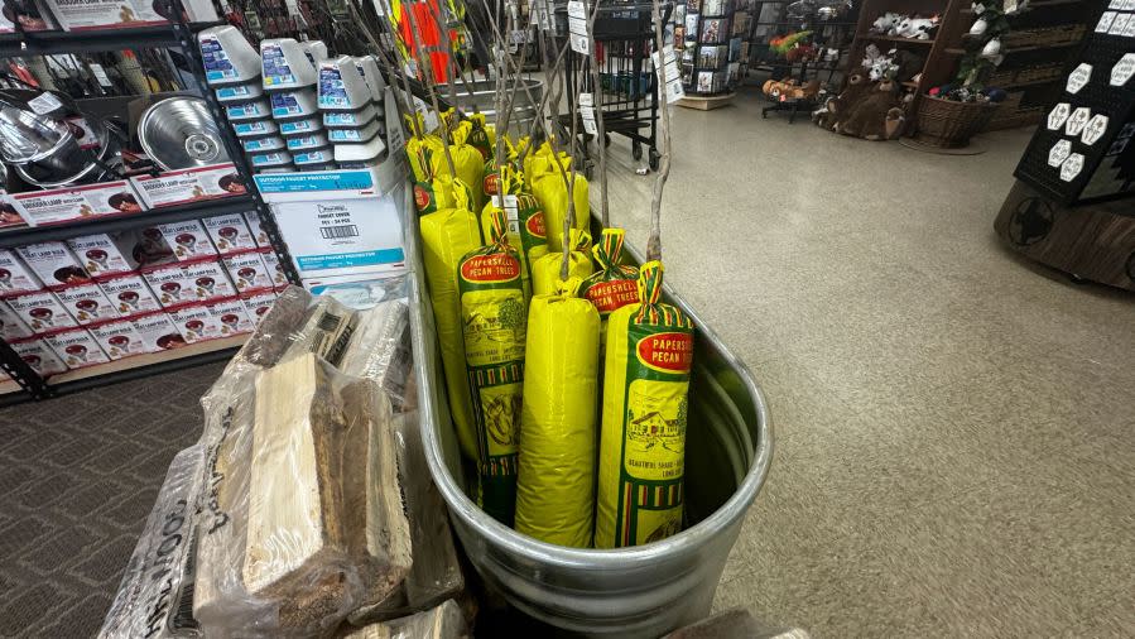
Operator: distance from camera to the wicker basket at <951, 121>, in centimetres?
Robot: 333.3 centimetres
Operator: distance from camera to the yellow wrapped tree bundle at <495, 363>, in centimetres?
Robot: 105.4 centimetres
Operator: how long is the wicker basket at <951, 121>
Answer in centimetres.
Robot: 45.1 centimetres
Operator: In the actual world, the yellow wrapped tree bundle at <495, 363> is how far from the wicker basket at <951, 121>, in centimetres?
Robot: 354.2 centimetres
